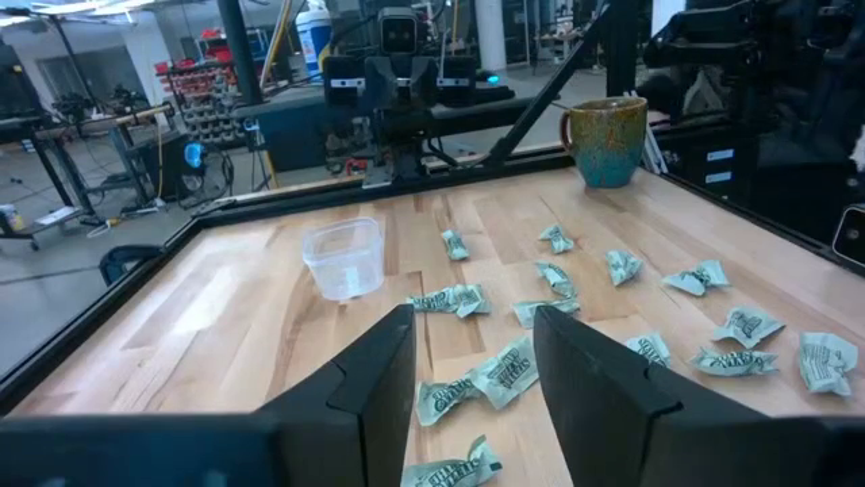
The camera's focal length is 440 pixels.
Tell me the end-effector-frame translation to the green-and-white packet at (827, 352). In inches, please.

right 9.8, down 4.3 and forward 6.0

